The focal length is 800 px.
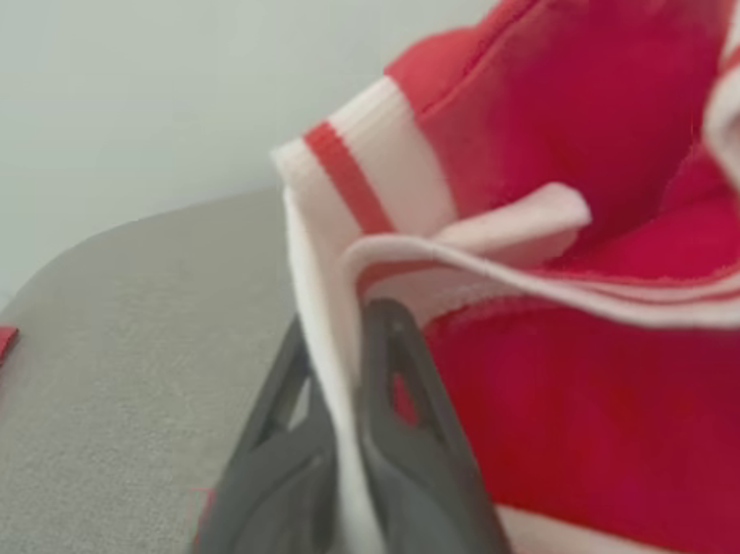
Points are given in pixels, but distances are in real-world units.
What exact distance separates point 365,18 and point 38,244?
533 millimetres

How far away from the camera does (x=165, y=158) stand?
0.769 m

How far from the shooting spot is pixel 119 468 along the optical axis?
39.0 cm

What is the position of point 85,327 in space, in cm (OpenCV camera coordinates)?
(-19.9, 3.5, 56.3)

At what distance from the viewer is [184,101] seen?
710 millimetres

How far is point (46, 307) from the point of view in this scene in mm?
649

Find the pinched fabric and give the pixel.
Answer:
[722,309]

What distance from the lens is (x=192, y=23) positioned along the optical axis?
25.64 inches

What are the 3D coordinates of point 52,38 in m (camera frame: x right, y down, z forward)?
(-0.278, -0.210, 0.714)

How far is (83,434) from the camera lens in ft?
1.440

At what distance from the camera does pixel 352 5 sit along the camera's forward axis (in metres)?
0.589

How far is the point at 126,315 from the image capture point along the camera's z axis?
54.1cm
